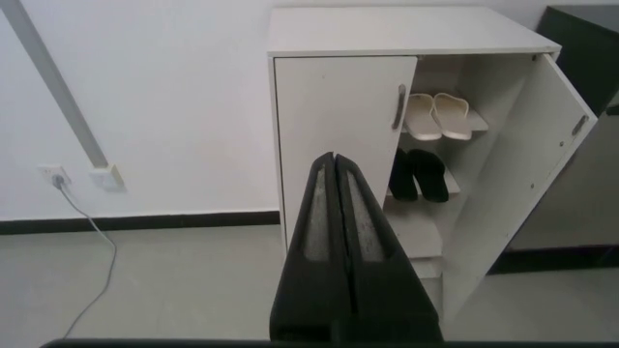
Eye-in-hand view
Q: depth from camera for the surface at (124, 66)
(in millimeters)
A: Approx. 731 millimeters
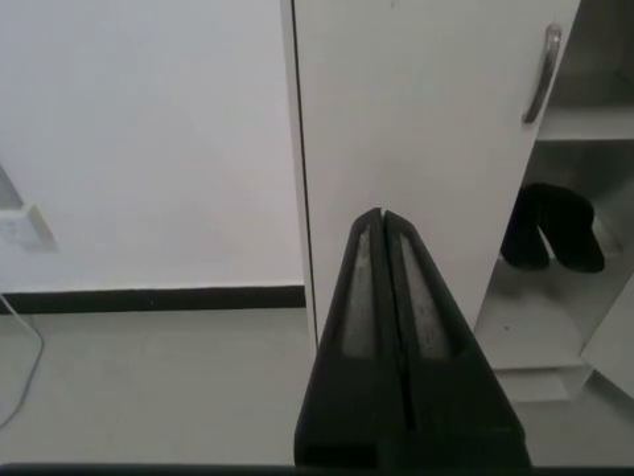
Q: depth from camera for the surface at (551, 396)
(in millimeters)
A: Approx. 771 millimeters
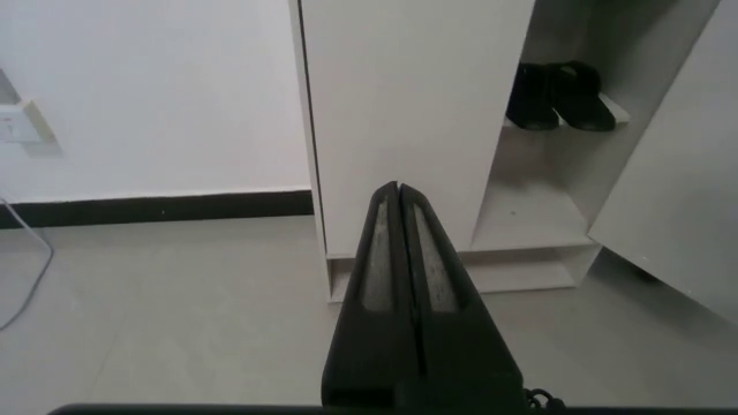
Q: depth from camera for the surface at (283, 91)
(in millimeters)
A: Approx. 665 millimeters
